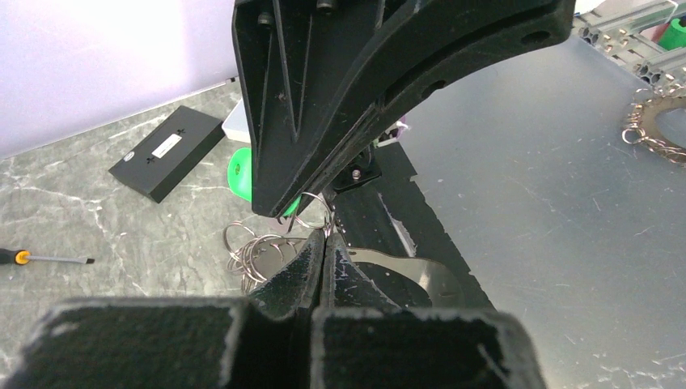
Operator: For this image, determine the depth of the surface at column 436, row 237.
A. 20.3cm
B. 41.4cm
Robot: B
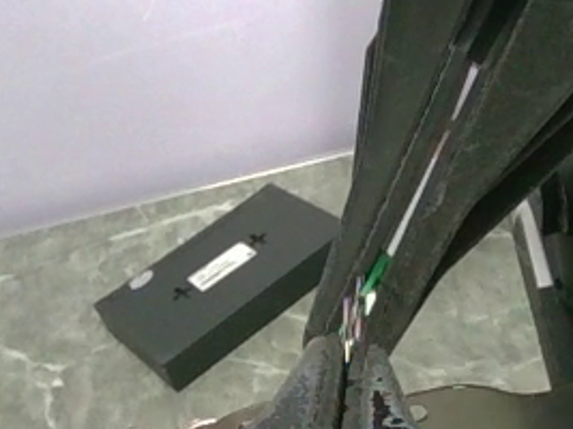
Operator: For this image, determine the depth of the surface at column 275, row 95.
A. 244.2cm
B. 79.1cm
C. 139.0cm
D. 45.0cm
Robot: B
